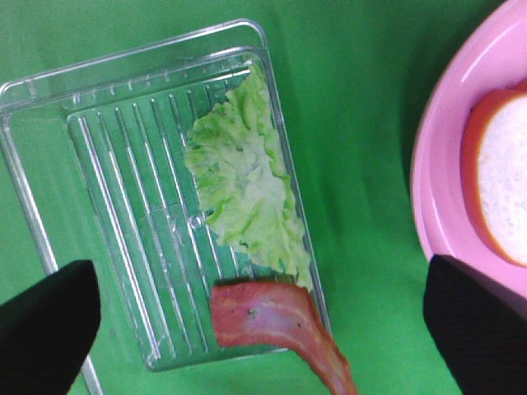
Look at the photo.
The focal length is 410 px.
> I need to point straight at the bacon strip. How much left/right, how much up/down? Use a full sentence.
The horizontal and vertical correction to target the bacon strip is 0.008 m to the right and 0.094 m down.
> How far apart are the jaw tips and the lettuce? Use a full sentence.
Right now, the lettuce is 0.122 m from the gripper tips.
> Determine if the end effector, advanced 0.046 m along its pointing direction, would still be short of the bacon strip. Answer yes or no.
yes
